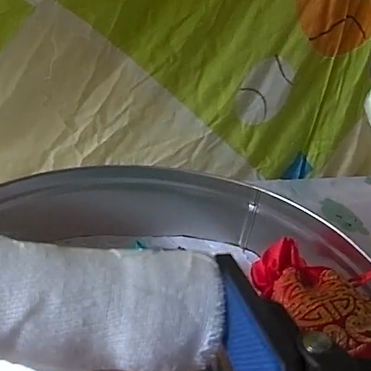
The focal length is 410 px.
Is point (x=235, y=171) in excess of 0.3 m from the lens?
Yes
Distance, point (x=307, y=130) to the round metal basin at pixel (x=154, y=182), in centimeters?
22.2 cm
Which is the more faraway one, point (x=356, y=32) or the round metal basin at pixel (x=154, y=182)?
Point (x=356, y=32)
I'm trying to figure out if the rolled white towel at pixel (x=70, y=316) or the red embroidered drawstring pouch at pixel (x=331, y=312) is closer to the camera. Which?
The rolled white towel
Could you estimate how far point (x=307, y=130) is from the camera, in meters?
0.434 m
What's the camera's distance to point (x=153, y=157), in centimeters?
39.5 cm
